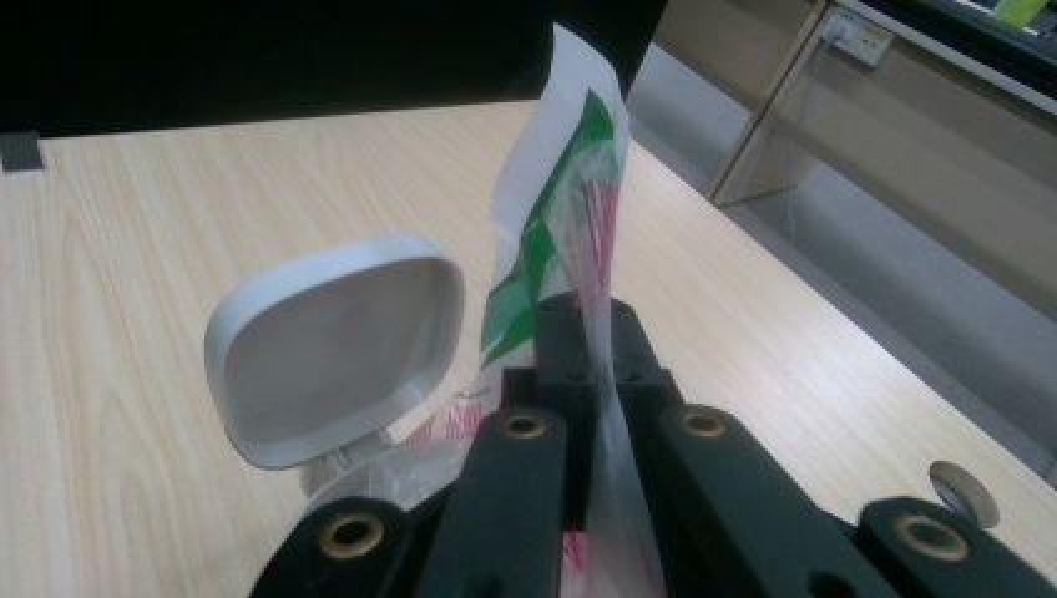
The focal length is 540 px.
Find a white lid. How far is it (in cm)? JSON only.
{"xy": [332, 332], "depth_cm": 14.9}
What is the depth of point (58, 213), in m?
0.345
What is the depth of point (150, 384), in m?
0.285
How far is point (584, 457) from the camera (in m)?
0.080
